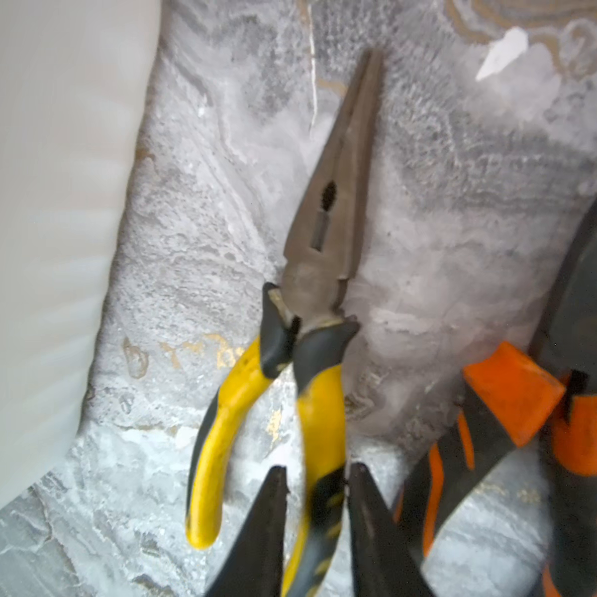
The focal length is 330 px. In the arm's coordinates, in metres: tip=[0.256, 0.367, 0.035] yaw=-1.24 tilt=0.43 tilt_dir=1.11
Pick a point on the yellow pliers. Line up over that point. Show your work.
Yellow pliers: at (305, 334)
Spot straight below the gripper: (325, 485)
Error right in the image ~ -0.006 m
Error up in the image ~ 0.041 m
Image right, in the arm's axes = (cos(yaw), sin(yaw)) = (cos(-1.24), sin(-1.24)) = (0.325, -0.946)
Image up, in the arm's axes = (-sin(yaw), cos(yaw)) = (0.946, 0.325)
Move = error right * image right + error up * image up = -0.006 * (0.325, -0.946) + 0.041 * (0.946, 0.325) = (0.037, 0.019) m
Goal = tip + move = (0.256, 0.367) + (0.037, 0.019) = (0.293, 0.386) m
Distance to move = sqrt(0.037**2 + 0.019**2) = 0.042 m
Already lined up (within 0.02 m)? 0.042 >= 0.02, so no
